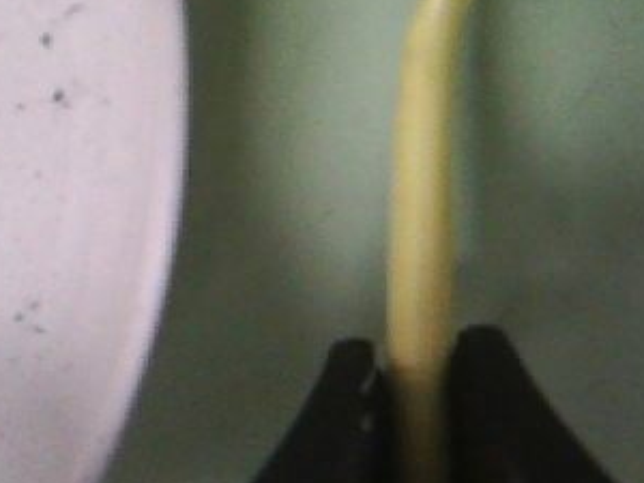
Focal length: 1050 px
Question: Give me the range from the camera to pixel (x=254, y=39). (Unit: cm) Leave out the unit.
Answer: 13

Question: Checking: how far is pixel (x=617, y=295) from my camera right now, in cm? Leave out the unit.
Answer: 13

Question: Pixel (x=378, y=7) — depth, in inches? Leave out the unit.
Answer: 5

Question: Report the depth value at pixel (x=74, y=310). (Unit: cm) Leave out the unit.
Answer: 13

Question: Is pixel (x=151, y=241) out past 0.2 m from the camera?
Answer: No

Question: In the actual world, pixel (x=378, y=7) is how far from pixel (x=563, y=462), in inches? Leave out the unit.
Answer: 3

